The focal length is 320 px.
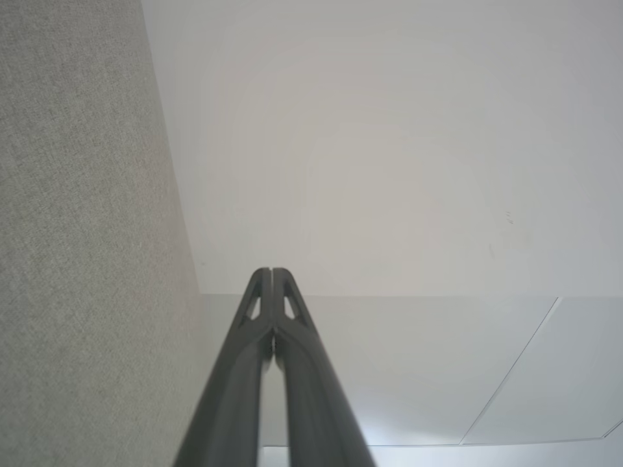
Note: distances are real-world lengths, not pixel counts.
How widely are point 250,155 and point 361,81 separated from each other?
227 mm

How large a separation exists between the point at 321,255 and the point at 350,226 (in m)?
0.10

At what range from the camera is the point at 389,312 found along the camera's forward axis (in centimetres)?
80.9

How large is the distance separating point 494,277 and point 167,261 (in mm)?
672

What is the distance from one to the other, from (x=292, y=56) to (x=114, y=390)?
489 mm

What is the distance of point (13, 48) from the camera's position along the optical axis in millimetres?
133

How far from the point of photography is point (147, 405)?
0.893 feet

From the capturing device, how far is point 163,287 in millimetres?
312

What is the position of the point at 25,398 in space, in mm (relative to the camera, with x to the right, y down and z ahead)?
(-146, 85, 145)

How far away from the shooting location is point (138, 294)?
0.845 ft

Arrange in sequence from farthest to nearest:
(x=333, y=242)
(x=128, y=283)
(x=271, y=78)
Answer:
(x=333, y=242) → (x=271, y=78) → (x=128, y=283)

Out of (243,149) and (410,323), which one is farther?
(410,323)

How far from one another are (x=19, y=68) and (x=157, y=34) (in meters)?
0.42

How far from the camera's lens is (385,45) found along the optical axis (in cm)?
46.9

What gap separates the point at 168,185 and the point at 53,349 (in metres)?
0.22

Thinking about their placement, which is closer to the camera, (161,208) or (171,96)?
(161,208)

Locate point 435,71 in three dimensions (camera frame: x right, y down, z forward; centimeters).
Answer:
(18.6, -24.5, 48.9)

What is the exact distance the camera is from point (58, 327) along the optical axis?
16.7 cm

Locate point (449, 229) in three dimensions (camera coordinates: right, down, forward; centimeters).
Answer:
(26.7, -0.9, 65.2)

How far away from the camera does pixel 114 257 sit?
0.733 feet

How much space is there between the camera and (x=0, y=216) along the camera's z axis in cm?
13.0

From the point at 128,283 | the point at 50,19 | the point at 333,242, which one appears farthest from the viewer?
the point at 333,242
